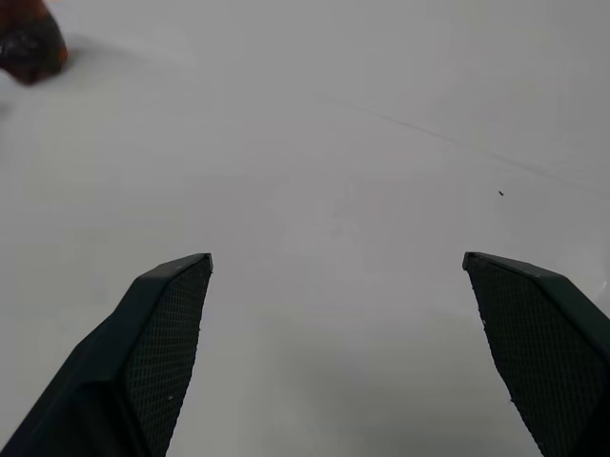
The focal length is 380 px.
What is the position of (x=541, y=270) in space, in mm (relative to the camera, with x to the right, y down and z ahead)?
(51, 9, 79)

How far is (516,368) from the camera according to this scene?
0.258 feet

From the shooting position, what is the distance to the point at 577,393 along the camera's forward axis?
2.45 inches

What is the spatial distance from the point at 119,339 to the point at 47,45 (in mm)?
400

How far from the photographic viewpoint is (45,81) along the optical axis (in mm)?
369

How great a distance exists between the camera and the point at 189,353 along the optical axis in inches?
3.27

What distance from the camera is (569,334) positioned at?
2.50 inches

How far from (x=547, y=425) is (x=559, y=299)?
2.3 cm

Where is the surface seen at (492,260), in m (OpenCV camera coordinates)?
(0.046, 0.008, 0.090)

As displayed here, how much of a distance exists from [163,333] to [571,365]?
2.83 inches

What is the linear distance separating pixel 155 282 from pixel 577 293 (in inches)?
3.19

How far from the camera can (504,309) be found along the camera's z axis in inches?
3.29

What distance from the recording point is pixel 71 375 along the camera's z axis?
5.7 centimetres

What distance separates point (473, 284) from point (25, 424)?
0.320 feet

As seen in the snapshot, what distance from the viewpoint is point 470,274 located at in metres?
0.100

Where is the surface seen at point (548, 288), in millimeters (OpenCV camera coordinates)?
(47, 11, 71)

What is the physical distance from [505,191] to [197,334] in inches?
8.53

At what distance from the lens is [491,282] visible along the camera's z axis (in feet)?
0.293
